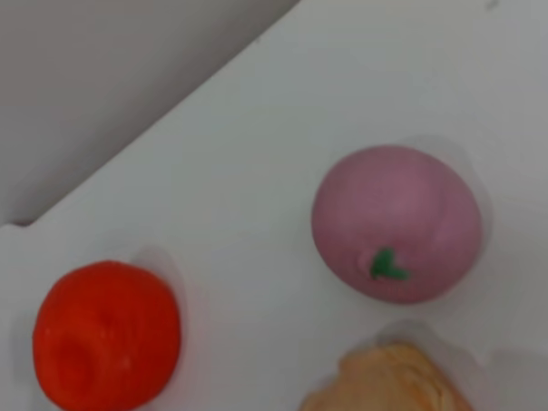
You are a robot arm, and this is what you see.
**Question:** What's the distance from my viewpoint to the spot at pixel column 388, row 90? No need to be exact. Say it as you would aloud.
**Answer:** twenty-seven centimetres

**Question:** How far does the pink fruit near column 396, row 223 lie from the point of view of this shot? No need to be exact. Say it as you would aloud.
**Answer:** twenty centimetres

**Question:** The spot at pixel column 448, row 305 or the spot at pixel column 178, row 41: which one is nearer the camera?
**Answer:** the spot at pixel column 448, row 305

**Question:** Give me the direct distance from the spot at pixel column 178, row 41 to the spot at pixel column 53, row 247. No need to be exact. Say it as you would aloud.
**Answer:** twenty centimetres

